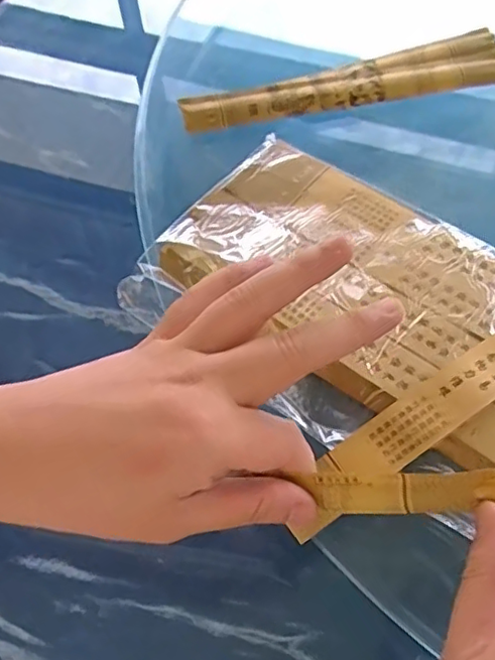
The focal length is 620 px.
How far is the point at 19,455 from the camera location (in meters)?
0.232

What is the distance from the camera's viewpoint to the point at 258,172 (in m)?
0.427

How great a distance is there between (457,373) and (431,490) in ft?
0.313

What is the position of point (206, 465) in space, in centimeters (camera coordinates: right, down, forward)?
(-1.6, 5.2, 23.2)

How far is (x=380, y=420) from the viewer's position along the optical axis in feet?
1.058

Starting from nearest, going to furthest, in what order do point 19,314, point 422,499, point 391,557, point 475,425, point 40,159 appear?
point 422,499
point 475,425
point 391,557
point 19,314
point 40,159

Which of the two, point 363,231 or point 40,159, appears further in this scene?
point 40,159

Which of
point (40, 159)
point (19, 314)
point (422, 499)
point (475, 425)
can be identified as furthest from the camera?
point (40, 159)

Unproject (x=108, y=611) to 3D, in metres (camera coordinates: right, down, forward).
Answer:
(-0.077, 0.156, 0.331)

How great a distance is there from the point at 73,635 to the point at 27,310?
0.224 m

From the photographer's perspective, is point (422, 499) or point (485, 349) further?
point (485, 349)

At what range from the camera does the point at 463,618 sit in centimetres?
21.9

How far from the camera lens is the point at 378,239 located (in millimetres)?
392

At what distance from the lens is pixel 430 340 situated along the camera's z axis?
0.352 metres

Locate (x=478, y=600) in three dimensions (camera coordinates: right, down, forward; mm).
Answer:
(87, 102, 219)

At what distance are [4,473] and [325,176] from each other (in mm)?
284

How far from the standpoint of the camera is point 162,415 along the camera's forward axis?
22.9 centimetres

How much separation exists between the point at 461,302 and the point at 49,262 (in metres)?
0.289

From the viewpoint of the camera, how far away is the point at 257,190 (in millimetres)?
419

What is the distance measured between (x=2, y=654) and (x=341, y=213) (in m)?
0.326

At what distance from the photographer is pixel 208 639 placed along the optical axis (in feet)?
1.052

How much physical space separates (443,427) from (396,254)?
0.121 meters
